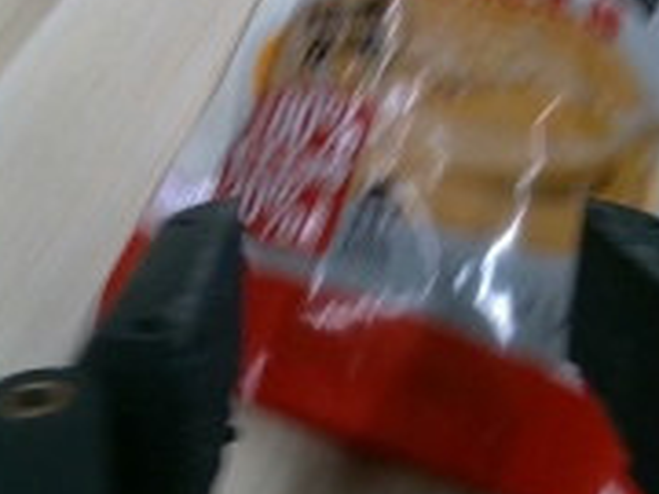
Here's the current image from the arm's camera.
does the spot at pixel <5, 334> sit further than 10 inches away from the lens
Answer yes or no.
No
Does this frame include the pouch? Answer yes or no.
Yes
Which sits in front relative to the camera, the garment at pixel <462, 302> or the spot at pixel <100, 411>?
The camera can't see the garment from here.
Could you estimate how far the spot at pixel <503, 45> is from the camera?
5.6 inches or so.
